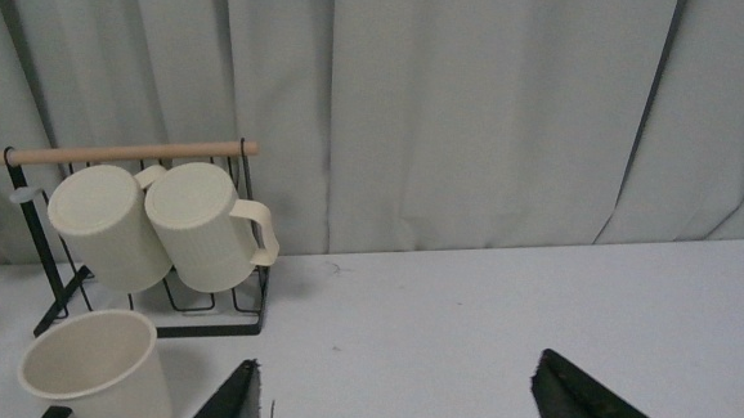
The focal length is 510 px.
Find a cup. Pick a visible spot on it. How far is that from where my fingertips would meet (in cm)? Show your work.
Where the fingertips would meet: pixel (372, 365), depth ≈ 10.0 cm
Cup: pixel (93, 367), depth ≈ 41.7 cm
Forward = object depth − fingertip depth = 41.7 − 10.0 = 31.7 cm
Right of the fingertips ≈ -20.4 cm
Down from the fingertips ≈ 7.3 cm
Distance = √(forward² + right² + down²) = √(31.7² + (-20.4)² + 7.3²) = 38.4 cm
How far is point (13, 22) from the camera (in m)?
0.486
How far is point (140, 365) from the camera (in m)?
0.352
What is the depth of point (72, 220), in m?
0.412
